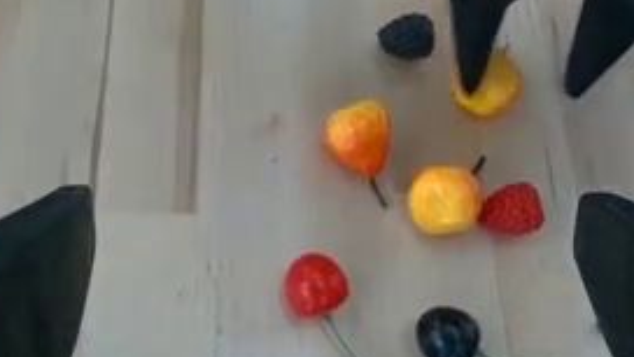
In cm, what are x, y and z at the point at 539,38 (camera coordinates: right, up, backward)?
(11.5, 7.3, -39.4)

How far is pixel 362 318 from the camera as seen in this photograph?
32.3 centimetres

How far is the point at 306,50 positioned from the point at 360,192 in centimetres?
7.6

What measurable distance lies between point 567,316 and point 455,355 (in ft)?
0.211

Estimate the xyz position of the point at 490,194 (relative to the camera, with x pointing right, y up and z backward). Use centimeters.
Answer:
(7.7, -0.6, -34.6)

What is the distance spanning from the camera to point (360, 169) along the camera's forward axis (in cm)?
33.5

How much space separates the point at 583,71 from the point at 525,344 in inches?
4.95

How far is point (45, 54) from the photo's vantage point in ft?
1.112

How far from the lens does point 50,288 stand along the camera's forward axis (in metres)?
0.089

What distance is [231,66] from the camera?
0.355m

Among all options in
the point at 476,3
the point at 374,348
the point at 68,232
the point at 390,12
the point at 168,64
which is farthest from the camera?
the point at 390,12

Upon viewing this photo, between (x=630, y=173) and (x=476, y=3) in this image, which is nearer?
(x=476, y=3)

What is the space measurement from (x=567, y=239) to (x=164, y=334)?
0.184m

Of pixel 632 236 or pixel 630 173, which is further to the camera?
pixel 630 173

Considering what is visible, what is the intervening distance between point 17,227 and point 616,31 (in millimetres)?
299

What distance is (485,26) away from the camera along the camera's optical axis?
0.307 m

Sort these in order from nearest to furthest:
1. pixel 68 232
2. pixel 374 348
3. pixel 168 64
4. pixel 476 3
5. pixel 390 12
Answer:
pixel 68 232, pixel 476 3, pixel 374 348, pixel 168 64, pixel 390 12

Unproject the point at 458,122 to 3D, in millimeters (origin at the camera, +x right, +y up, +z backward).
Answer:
(67, 28, -366)

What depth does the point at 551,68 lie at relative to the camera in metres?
0.389

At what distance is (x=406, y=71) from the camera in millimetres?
372

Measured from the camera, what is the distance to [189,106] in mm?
343

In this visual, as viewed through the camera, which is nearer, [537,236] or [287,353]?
[287,353]

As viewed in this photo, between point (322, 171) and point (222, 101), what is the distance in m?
0.056
